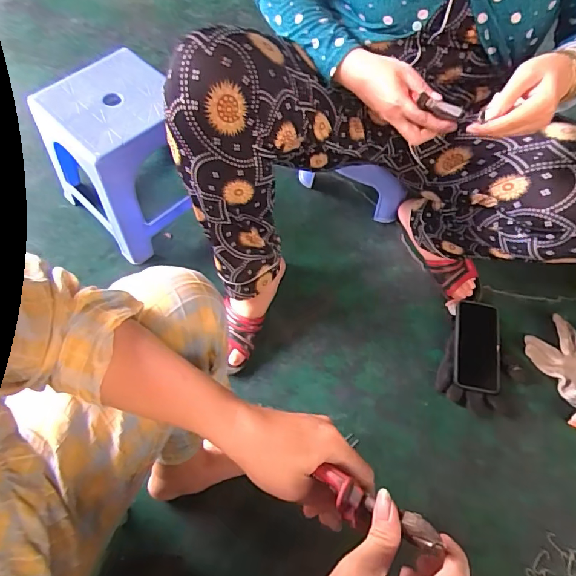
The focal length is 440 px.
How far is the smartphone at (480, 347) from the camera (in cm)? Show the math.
Opposite edges: (476, 301), (476, 392)
Real span across the view ≈ 17.1 cm
Span in the image = 392 - 301 = 91 px
Distance = focal length * real span / span in the image = 440 * 17.1 / 91 = 82.7 cm
